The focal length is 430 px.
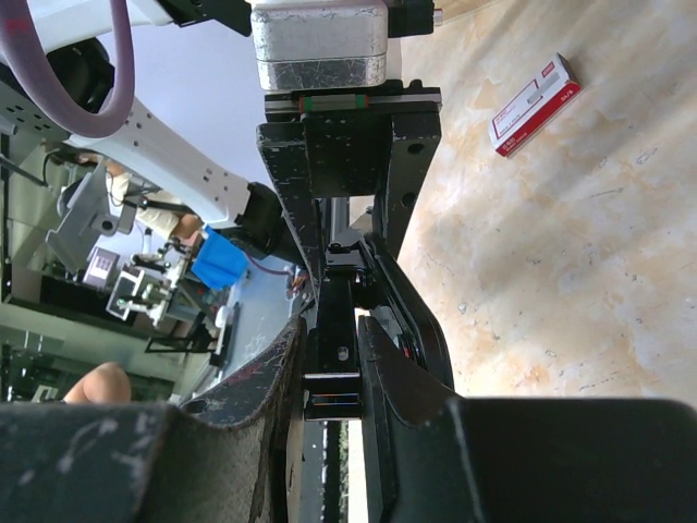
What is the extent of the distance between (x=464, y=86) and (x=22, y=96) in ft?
1.278

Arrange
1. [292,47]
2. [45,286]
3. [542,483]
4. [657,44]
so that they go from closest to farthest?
[542,483], [292,47], [657,44], [45,286]

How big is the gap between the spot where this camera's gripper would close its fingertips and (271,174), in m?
0.083

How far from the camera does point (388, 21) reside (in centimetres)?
12.8

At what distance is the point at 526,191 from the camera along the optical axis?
0.295 metres

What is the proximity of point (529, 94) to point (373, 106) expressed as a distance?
0.182 m

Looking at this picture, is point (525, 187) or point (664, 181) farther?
point (525, 187)

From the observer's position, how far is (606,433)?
0.108ft

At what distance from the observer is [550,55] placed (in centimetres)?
32.2

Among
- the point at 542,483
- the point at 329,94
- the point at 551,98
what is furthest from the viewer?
the point at 551,98

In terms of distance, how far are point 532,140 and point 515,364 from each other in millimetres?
163

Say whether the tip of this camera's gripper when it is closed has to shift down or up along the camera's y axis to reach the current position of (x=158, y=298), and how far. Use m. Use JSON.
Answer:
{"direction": "down", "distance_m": 0.251}

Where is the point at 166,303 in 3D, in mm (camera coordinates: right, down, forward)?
(-1486, 312, 3466)

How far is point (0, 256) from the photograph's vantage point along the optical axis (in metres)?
4.085

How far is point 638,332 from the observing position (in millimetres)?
196

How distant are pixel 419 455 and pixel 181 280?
11.390 feet

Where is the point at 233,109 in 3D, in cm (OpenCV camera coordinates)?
(-21.6, -29.3, 80.2)

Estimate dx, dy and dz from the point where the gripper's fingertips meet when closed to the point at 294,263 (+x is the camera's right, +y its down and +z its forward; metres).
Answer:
(-0.074, -0.023, 0.473)

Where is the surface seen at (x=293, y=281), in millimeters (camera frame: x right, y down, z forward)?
(-84, 25, 653)

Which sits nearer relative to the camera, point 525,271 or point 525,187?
point 525,271

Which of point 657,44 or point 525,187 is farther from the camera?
point 525,187

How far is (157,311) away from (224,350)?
2.848 metres

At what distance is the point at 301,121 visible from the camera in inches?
7.29

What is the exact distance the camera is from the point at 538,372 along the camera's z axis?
0.237m

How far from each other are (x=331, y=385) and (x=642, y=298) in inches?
6.48

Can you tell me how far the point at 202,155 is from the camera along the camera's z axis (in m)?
0.495

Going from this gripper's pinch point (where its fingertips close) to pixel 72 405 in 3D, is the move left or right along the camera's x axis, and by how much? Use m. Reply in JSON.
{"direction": "left", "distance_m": 0.019}
